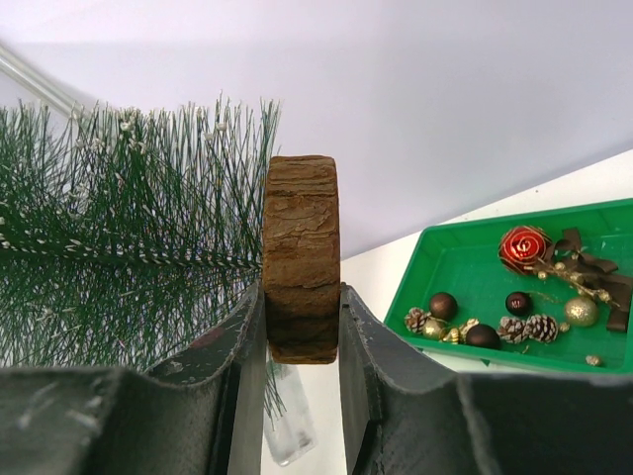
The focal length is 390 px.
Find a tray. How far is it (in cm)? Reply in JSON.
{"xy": [453, 259], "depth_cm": 74.6}
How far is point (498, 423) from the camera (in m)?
0.032
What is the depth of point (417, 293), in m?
0.733
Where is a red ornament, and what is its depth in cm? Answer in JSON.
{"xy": [524, 244], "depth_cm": 56.9}
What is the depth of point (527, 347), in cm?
53.4
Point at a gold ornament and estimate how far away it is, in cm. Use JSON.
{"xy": [581, 311], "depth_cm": 48.9}
